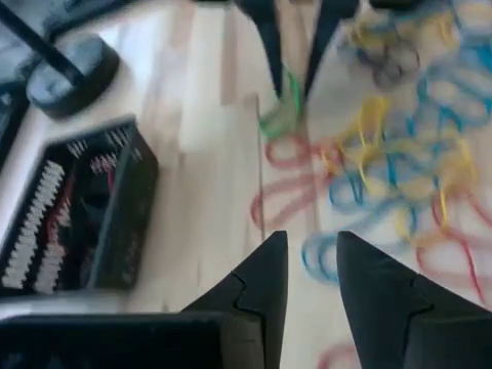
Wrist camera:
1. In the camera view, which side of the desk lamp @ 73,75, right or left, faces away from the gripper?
left
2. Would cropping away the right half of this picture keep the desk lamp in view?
yes
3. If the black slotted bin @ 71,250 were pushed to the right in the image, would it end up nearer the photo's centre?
yes
